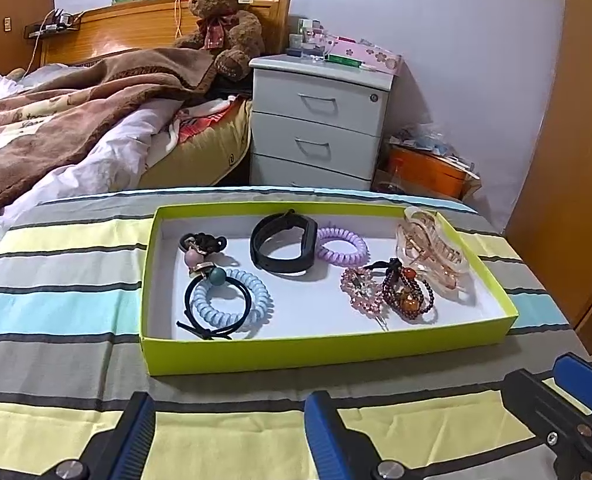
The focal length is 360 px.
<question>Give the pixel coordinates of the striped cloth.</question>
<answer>(x=46, y=431)</answer>
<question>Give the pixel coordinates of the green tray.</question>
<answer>(x=292, y=352)</answer>
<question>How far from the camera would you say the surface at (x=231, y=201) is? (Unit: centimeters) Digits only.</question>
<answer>37.6</answer>
